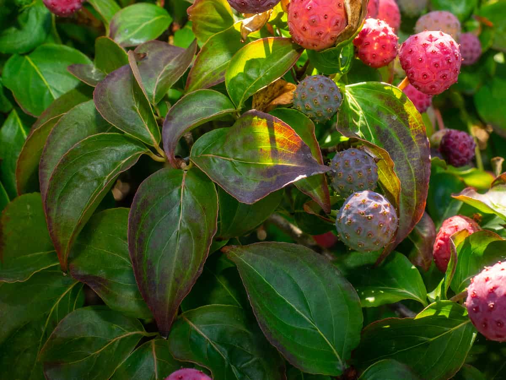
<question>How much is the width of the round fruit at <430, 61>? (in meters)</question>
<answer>Probably around 0.024 m.</answer>
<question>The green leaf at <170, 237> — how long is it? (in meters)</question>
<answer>Looks like 0.060 m.</answer>
